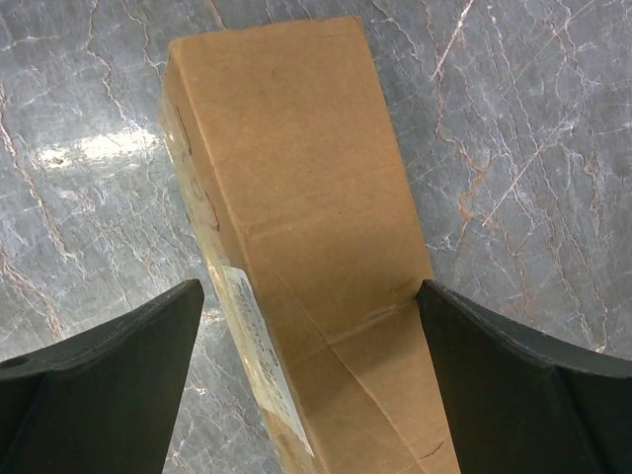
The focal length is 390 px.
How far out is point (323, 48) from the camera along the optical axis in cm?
13.4

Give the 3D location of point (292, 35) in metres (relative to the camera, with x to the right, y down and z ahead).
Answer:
(-0.007, -0.069, 0.130)

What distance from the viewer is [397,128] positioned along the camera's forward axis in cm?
21.6

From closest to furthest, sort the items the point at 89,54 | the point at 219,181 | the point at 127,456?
the point at 127,456 → the point at 219,181 → the point at 89,54

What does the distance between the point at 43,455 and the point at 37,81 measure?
0.644ft

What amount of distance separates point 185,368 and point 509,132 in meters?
0.21

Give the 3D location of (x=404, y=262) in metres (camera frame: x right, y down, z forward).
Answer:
(0.034, 0.009, 0.145)

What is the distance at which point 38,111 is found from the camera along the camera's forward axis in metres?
0.19

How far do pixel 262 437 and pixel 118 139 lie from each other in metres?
0.18

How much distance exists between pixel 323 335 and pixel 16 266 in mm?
173

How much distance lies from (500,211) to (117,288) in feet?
0.73

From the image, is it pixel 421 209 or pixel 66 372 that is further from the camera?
pixel 421 209

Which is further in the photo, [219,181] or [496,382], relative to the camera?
[219,181]

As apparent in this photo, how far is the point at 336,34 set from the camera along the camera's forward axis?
13.6 cm

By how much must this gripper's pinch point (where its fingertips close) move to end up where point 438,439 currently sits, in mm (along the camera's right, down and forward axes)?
(51, 59, 2)

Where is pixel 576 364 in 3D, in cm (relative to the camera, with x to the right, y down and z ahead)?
(5.0, 2.4, 7.3)

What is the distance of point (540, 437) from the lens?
0.237 ft

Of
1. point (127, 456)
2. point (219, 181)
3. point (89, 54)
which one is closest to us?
point (127, 456)

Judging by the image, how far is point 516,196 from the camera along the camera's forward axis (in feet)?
0.75

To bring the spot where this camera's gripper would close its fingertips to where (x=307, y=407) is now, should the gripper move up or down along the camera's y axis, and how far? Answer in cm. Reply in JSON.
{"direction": "down", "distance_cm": 3.8}

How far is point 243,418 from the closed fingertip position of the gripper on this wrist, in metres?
0.12

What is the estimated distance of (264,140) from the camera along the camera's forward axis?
12.7 cm

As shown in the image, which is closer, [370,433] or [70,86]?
[370,433]

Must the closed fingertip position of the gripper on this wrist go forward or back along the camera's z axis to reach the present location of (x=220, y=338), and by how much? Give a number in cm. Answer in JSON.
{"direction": "forward", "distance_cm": 6.7}

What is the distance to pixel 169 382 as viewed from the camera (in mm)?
118

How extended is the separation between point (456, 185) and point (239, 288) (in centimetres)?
14.3

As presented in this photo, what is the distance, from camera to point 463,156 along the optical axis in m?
0.22
